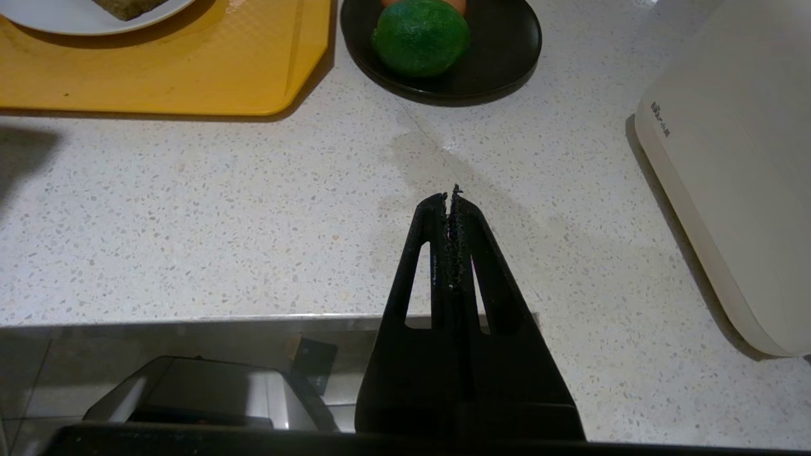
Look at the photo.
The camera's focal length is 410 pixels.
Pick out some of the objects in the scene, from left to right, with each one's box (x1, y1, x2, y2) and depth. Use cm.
yellow tray: [0, 0, 331, 115]; 37.2 cm
black plate: [341, 0, 542, 102]; 39.4 cm
green lime: [372, 0, 470, 77]; 33.2 cm
white plastic appliance: [635, 0, 811, 356]; 27.2 cm

